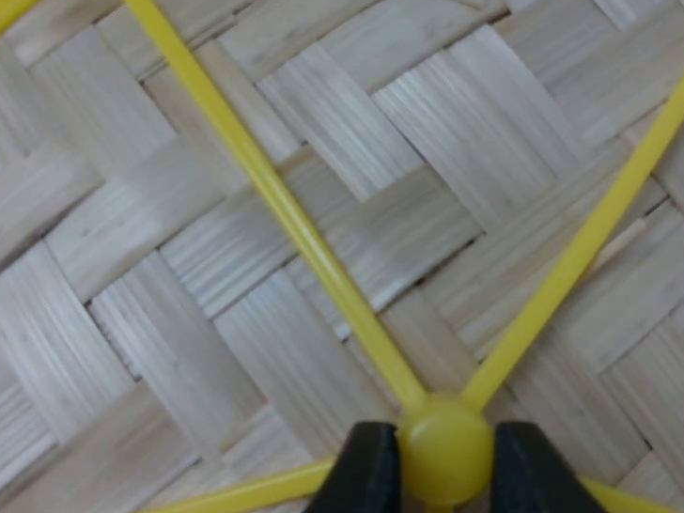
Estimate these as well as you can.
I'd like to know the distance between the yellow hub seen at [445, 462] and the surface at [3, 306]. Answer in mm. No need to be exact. 71 mm
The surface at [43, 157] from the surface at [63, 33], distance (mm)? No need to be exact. 22 mm
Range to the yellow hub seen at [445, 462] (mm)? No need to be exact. 119 mm
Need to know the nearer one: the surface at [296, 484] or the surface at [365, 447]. the surface at [365, 447]
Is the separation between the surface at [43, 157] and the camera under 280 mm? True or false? true
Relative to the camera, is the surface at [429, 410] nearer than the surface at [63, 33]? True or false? true
